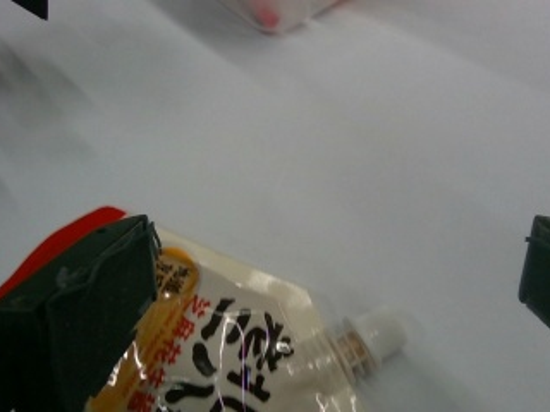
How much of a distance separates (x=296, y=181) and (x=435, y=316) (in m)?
0.09

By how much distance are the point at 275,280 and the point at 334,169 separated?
7.1cm

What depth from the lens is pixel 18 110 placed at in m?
0.26

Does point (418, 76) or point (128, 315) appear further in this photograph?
point (418, 76)

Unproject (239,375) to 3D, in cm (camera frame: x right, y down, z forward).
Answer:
(-1.3, 6.2, 13.8)

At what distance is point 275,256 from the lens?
0.18 meters

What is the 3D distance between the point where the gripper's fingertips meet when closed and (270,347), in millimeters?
59

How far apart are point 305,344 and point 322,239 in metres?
0.05

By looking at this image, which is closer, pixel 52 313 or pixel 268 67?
pixel 52 313

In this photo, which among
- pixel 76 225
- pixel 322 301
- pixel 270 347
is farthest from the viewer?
pixel 76 225

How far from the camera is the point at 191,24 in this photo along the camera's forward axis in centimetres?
28.6

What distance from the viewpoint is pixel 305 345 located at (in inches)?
5.53

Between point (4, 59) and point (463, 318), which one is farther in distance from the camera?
point (4, 59)

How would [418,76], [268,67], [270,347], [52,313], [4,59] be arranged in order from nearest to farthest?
1. [52,313]
2. [270,347]
3. [418,76]
4. [268,67]
5. [4,59]

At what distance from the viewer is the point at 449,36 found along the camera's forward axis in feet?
0.80

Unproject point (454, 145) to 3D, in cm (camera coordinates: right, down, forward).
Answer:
(9.8, -3.3, 19.5)

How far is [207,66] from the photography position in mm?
259

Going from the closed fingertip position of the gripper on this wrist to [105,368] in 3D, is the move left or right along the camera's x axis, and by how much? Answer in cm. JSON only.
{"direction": "left", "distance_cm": 4.8}

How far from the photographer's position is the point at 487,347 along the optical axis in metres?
0.14

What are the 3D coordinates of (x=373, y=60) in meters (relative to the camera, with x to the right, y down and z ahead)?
(0.065, -0.095, 0.239)

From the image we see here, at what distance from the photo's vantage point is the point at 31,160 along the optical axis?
9.22 inches

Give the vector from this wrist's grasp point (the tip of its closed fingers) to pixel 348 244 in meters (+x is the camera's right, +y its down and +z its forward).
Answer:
(0.017, 0.012, 0.063)

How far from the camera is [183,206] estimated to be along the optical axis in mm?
200

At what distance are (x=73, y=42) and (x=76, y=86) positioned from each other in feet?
0.18

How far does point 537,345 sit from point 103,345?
0.502 ft

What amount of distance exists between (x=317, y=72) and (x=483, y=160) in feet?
0.38

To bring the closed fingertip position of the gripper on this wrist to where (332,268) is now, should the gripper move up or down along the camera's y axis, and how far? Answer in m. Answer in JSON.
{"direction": "down", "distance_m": 0.022}
